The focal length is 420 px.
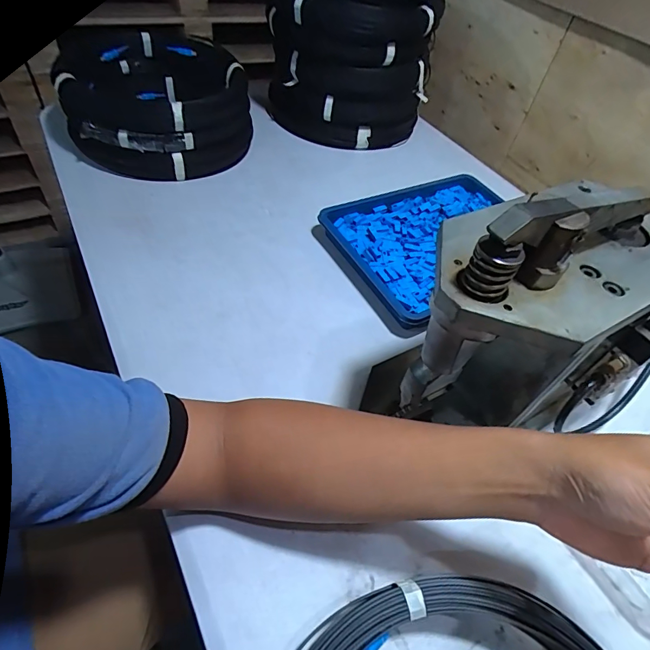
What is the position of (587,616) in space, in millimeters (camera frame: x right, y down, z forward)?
(226, 251, 360)

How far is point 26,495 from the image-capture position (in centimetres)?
22.8

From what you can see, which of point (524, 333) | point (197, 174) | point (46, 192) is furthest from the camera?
point (46, 192)

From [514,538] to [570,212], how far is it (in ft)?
0.991

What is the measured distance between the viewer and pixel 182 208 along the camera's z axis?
631 mm

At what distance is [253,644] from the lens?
1.027ft

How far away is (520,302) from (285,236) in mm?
420

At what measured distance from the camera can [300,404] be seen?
0.344 meters

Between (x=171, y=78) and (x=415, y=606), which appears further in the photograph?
(x=171, y=78)

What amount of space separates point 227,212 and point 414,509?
522mm

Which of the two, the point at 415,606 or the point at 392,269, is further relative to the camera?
the point at 392,269

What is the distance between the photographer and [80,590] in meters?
0.431

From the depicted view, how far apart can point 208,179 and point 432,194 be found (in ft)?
1.222

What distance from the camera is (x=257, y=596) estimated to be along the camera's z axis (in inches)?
13.20

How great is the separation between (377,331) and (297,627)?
32.1 cm

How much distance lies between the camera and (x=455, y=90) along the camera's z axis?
38.28 inches

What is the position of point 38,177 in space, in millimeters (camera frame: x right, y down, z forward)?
(-926, -476, 1350)

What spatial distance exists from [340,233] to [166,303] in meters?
0.267

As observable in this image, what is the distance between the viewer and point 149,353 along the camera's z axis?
1.529 ft

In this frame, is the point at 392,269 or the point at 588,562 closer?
the point at 588,562

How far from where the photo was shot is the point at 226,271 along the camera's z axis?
58.8cm

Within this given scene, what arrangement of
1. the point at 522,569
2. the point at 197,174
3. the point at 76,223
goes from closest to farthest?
the point at 522,569
the point at 76,223
the point at 197,174

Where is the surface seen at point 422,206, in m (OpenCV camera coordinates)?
(0.160, -0.196, 0.687)
